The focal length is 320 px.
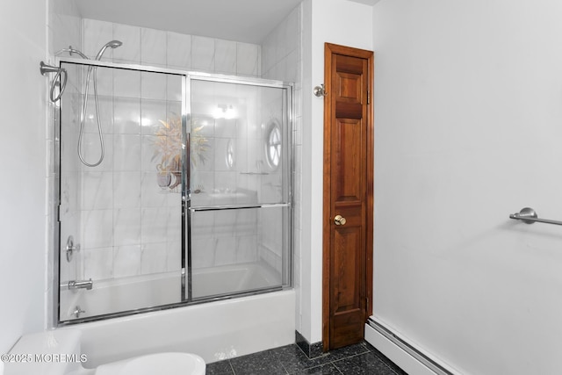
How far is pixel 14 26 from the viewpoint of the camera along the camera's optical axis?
129 cm

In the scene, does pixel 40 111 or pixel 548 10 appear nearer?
pixel 548 10

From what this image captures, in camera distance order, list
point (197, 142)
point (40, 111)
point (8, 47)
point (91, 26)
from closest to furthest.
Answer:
1. point (8, 47)
2. point (40, 111)
3. point (197, 142)
4. point (91, 26)

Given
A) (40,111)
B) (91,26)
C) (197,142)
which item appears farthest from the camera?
(91,26)

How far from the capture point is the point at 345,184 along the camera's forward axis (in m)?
2.21

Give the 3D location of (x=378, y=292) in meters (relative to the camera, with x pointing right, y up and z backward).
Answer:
(0.68, -0.74, -2.26)

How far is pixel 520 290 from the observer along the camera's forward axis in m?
1.38

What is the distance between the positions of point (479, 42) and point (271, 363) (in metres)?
2.15

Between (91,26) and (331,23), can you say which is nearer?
(331,23)

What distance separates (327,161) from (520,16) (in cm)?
117

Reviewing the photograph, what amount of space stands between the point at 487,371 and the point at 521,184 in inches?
35.6

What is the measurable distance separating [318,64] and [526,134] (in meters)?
1.23

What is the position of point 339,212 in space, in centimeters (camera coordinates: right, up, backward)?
(40, -17, -219)

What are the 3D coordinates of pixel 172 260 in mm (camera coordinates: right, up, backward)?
(-864, -580, -2549)

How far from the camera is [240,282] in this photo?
231cm

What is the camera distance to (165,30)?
2732mm

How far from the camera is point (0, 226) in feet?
3.89

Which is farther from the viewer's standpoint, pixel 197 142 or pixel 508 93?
pixel 197 142

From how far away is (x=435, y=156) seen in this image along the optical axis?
179 centimetres

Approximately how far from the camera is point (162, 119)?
84.7 inches

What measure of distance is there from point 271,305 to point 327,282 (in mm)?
419

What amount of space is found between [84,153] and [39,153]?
1.74 feet

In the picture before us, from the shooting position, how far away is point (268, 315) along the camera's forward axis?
7.25ft
